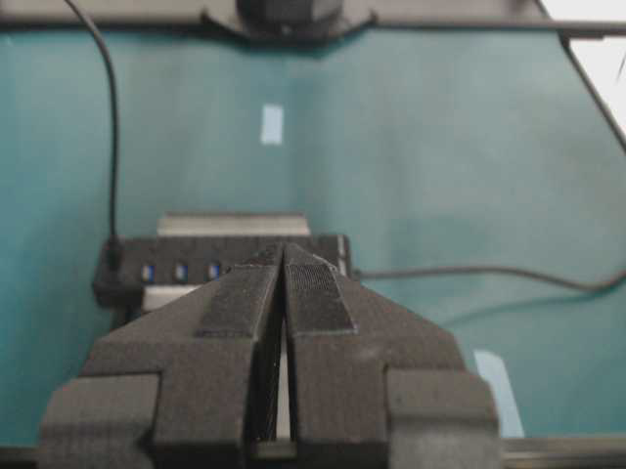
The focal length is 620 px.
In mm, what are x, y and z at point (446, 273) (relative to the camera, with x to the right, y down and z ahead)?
(108, 32, 465)

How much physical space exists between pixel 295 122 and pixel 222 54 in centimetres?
15.2

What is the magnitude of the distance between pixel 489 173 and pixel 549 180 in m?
0.052

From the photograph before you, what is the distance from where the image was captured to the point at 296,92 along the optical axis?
63.9 centimetres

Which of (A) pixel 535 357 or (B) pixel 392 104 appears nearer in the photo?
(A) pixel 535 357

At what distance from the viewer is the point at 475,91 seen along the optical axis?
0.648 metres

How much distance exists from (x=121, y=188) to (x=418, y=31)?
41.0 cm

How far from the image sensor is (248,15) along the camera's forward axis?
0.732 m

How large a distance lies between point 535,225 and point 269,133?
0.250 metres

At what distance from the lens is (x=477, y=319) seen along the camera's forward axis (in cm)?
43.5

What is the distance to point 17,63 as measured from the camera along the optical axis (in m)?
0.667

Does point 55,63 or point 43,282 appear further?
point 55,63

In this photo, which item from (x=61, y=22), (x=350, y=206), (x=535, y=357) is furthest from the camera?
(x=61, y=22)

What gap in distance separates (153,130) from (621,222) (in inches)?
16.51

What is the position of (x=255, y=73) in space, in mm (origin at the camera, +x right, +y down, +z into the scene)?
(-48, -167, 662)

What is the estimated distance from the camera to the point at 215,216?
1.417 ft

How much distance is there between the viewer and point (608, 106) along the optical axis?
63.3 centimetres

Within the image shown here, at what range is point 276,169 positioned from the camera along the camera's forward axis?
54.8cm

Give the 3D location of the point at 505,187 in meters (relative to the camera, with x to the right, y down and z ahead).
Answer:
(0.177, -0.038, 0.538)

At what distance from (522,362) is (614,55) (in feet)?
1.534

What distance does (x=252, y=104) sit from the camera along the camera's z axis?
0.622m

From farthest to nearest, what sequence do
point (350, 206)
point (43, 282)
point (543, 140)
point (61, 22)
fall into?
point (61, 22), point (543, 140), point (350, 206), point (43, 282)

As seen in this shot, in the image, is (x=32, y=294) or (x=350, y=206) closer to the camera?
(x=32, y=294)
